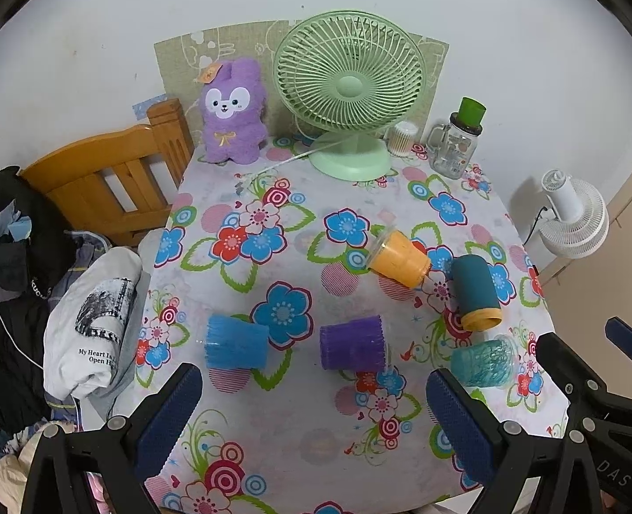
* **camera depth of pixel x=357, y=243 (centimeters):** 43.0
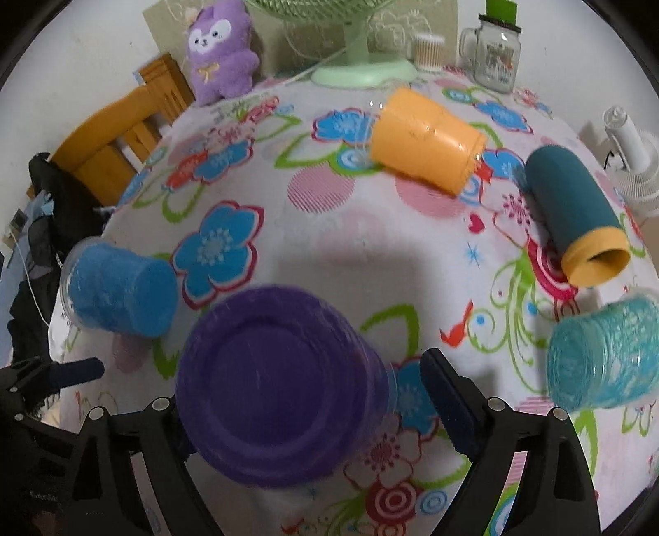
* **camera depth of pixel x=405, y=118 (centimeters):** 13.1
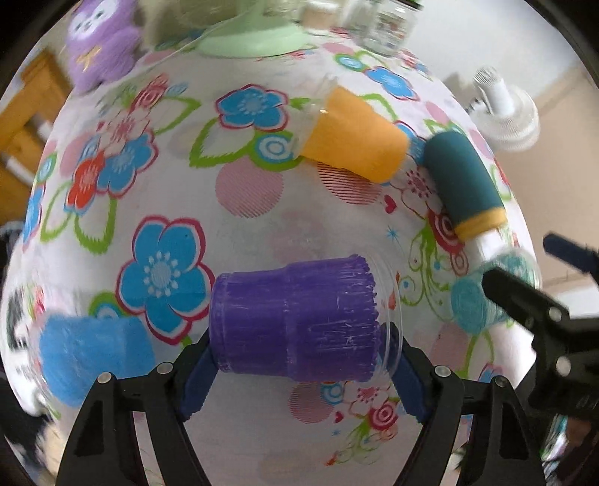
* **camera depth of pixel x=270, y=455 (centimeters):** 12.9
